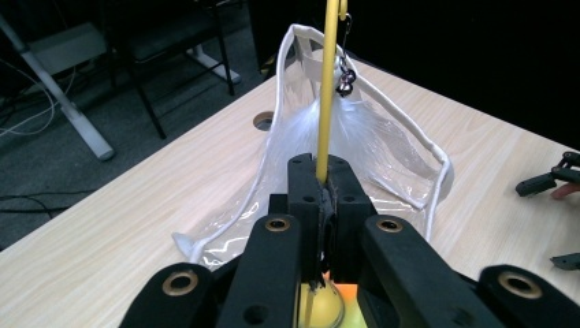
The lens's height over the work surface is 34.5 centimetres.
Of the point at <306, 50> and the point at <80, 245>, the point at <80, 245> is lower.
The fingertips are 25.3 centimetres off the work surface.
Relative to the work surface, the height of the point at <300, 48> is 18.9 centimetres.
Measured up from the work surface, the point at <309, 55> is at 18.2 centimetres.
